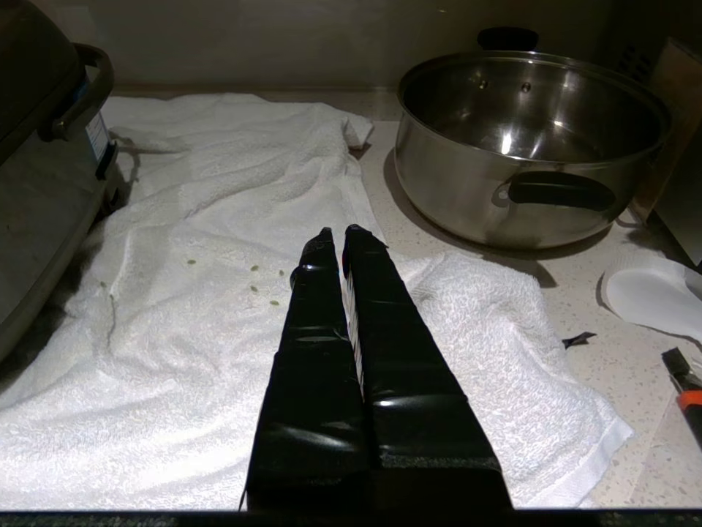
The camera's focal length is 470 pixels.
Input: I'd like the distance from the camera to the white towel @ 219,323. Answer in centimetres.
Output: 38.2 cm.
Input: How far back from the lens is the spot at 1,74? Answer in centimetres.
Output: 29.7 cm.
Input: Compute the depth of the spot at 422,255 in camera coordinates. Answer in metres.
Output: 0.471 m.
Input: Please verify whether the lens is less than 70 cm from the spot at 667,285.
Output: Yes.
